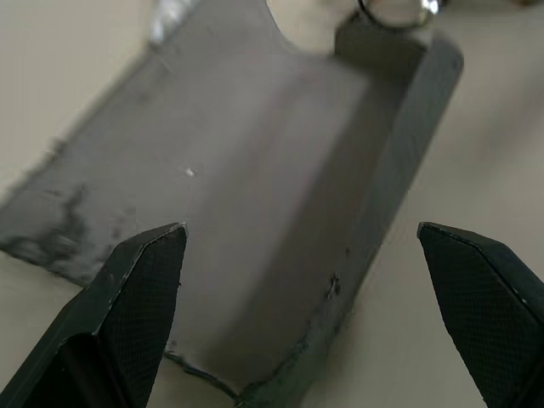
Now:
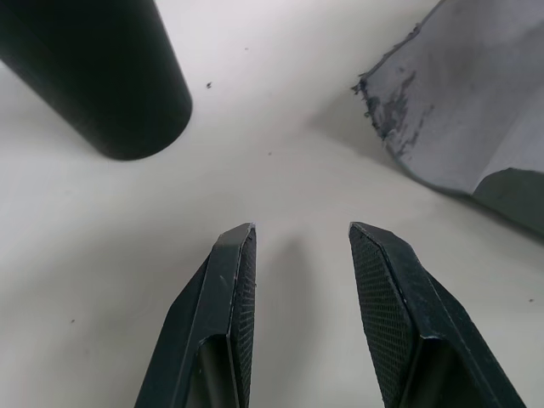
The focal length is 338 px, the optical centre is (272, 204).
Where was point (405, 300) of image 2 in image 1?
on the gripper
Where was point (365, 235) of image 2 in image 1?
on the gripper
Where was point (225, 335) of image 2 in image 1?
on the gripper
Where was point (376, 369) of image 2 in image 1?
on the gripper
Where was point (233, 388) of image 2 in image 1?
on the gripper
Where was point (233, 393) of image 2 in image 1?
on the gripper
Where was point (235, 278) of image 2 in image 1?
on the gripper
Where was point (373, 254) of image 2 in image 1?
on the gripper
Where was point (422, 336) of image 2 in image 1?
on the gripper
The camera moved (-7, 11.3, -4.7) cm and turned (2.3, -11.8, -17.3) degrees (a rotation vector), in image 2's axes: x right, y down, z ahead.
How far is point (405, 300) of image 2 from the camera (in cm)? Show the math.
Same point in image 1: it moves with the camera, so can't triangulate
Estimated depth ≈ 6.5 cm
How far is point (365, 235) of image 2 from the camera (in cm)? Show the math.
Same point in image 1: it moves with the camera, so can't triangulate
Estimated depth ≈ 8.9 cm
